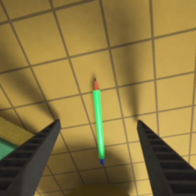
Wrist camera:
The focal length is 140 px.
How far from the pen @ (98, 121) is the surface at (68, 172)? A rough figure will do.
Answer: Roughly 4 inches
Distance of the surface at (94, 173) relative to the surface at (175, 115)? A rough figure will do.
Answer: Roughly 5 inches
I want to know how far the pen @ (98, 121) is from the camera. A rough figure will do.
Answer: Roughly 6 inches
Depth estimate for the surface at (62, 187), please. A rough figure will do.
Answer: Roughly 9 inches
